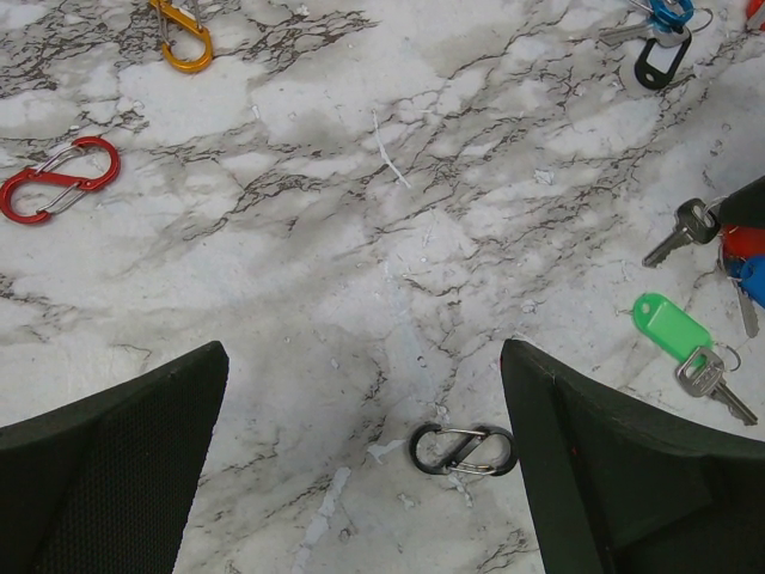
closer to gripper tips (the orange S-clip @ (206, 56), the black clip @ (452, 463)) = The black clip.
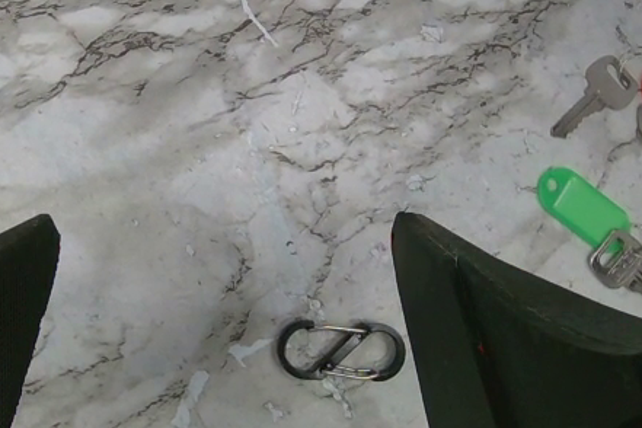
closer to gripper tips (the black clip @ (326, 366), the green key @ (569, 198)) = The black clip.
